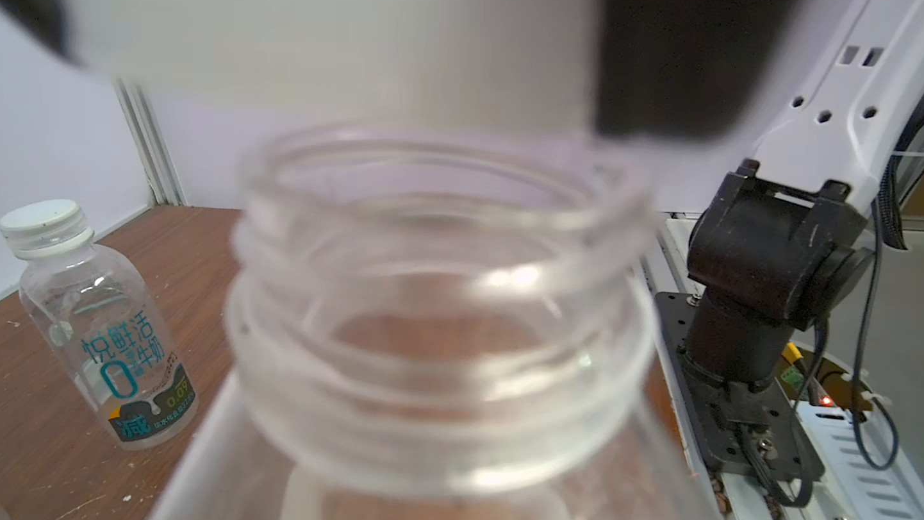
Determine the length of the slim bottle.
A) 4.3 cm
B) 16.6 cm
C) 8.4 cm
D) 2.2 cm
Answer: B) 16.6 cm
